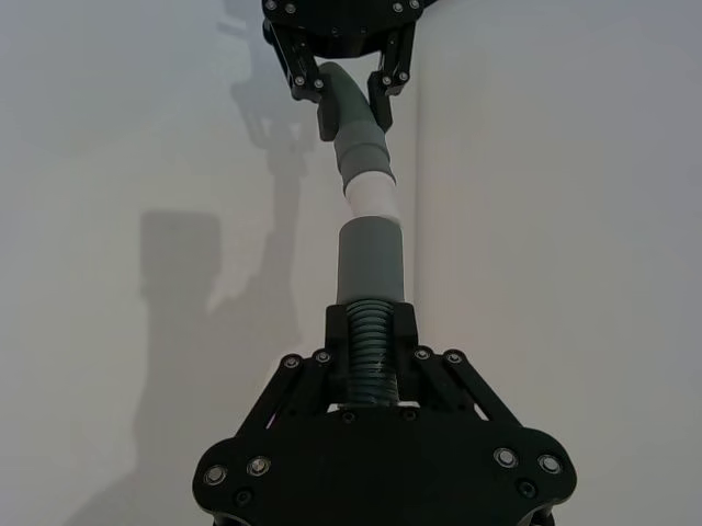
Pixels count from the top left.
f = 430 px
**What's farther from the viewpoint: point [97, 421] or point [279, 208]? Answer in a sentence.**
Point [279, 208] lies farther out.

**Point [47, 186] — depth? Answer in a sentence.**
I'd estimate 26.1 centimetres.

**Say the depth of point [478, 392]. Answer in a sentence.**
I'd say 13.7 centimetres.

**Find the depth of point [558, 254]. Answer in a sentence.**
The depth is 45.3 centimetres.

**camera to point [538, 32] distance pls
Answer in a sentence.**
Point [538, 32] sits about 53.1 centimetres away.

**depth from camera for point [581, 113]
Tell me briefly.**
About 47.7 centimetres from the camera.

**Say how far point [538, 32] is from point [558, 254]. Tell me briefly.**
Close to 29.0 centimetres.

